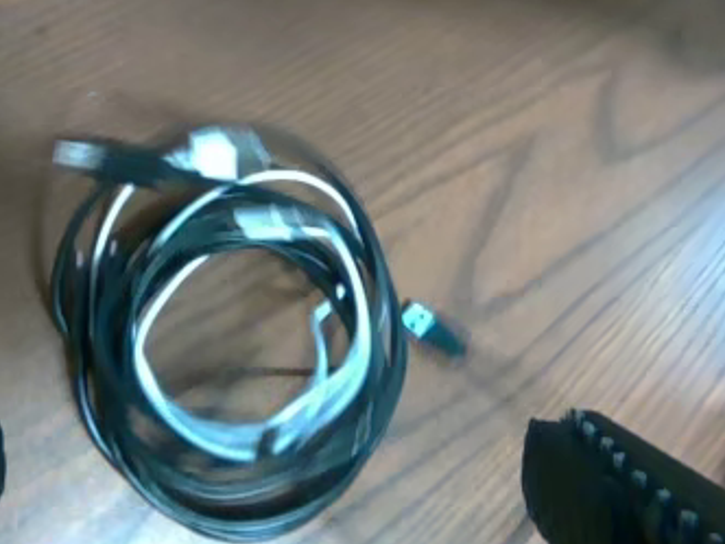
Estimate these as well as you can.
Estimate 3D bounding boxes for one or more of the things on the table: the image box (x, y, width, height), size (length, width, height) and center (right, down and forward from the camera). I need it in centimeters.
black USB cable: [50, 127, 413, 415], [17.3, 14.9, 2.2], [-5.2, 0.7, 28.4] cm

